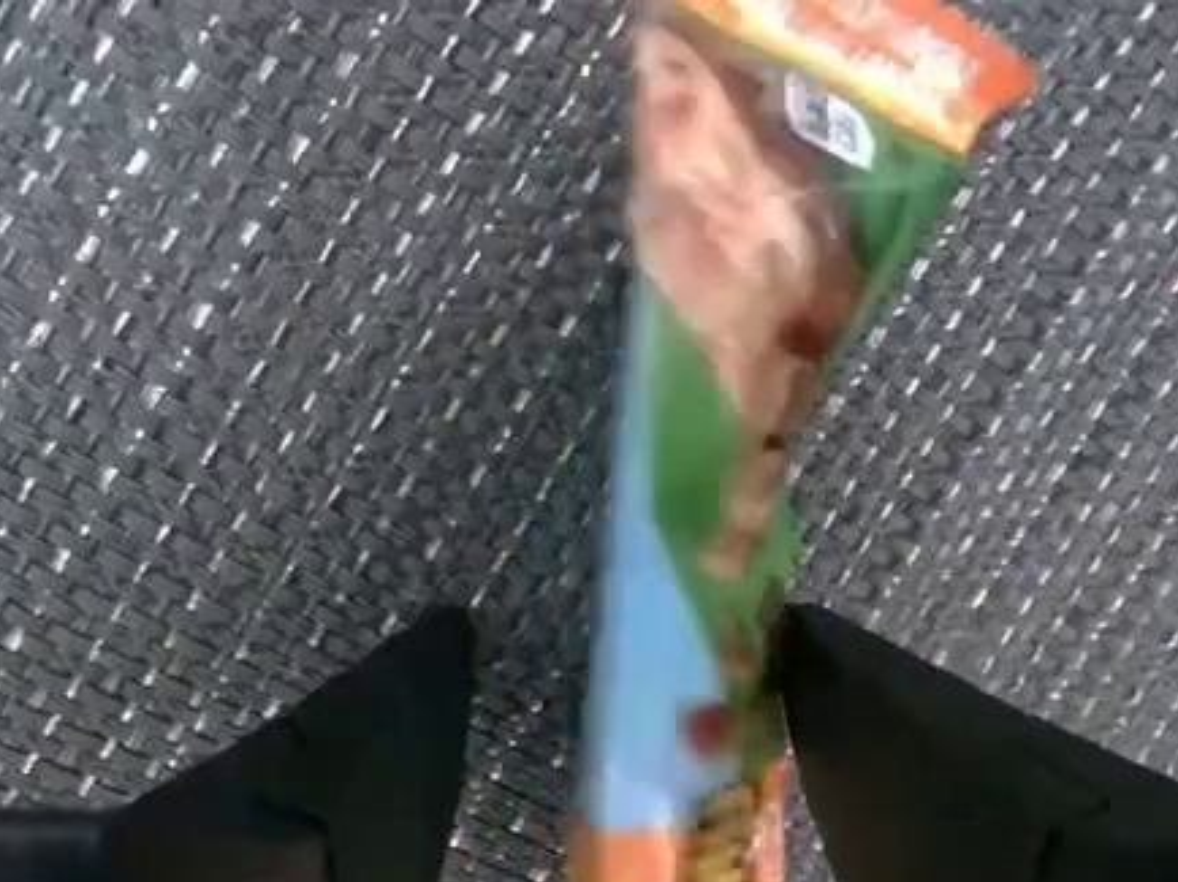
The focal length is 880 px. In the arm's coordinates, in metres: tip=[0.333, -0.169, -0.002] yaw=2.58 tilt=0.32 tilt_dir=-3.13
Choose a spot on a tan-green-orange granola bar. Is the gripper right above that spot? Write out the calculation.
Tan-green-orange granola bar: pixel (723, 516)
Where the gripper would land: (633, 650)
Offset right in the image ≈ 0.004 m
Offset up in the image ≈ 0.019 m
Image right, in the arm's axes = (cos(yaw), sin(yaw)) = (cos(2.58), sin(2.58)) = (-0.846, 0.533)
Image up, in the arm's axes = (-sin(yaw), cos(yaw)) = (-0.533, -0.846)
Move = offset right × image right + offset up × image up = 0.004 × (-0.846, 0.533) + 0.019 × (-0.533, -0.846) = (-0.014, -0.014) m
Goal = tip + move = (0.333, -0.169) + (-0.014, -0.014) = (0.319, -0.183) m
Distance to move = √((-0.014)² + (-0.014)²) = 0.01980 m
Lined up (within 0.02 m)? 0.01980 < 0.02, so yes
